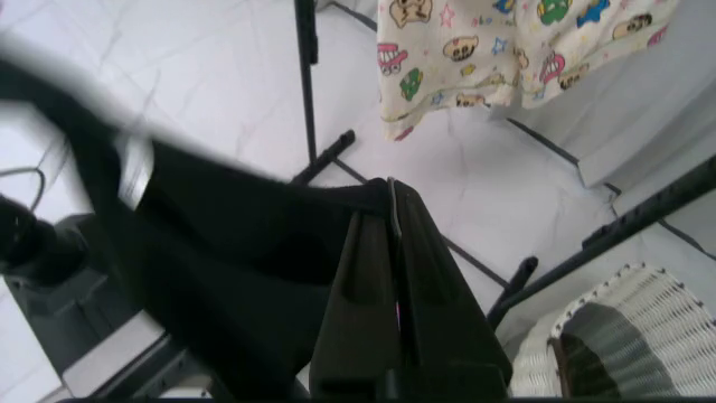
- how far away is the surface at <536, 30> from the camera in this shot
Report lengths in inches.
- 18.2 in
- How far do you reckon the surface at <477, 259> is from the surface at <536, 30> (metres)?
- 0.762 m
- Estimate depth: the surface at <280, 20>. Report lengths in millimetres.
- 1598 mm
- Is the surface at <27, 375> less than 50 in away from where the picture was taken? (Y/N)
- Y
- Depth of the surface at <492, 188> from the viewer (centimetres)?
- 122.7 cm
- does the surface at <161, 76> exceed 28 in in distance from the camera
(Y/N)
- Y
